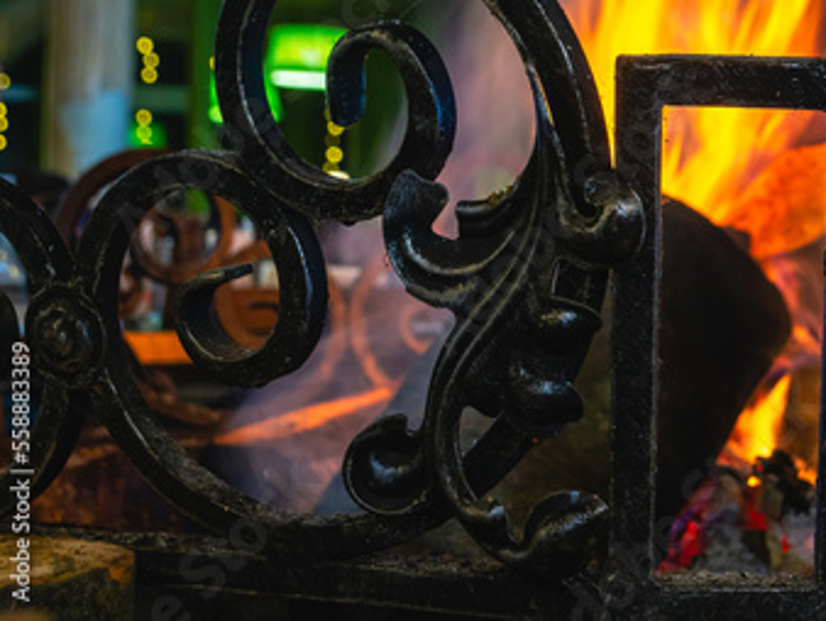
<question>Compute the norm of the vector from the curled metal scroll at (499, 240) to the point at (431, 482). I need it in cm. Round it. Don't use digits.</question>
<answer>Thirteen centimetres</answer>
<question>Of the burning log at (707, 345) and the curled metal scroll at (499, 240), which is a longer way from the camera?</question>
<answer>The burning log</answer>
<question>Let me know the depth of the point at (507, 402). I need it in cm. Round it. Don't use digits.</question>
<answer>One hundred three centimetres</answer>
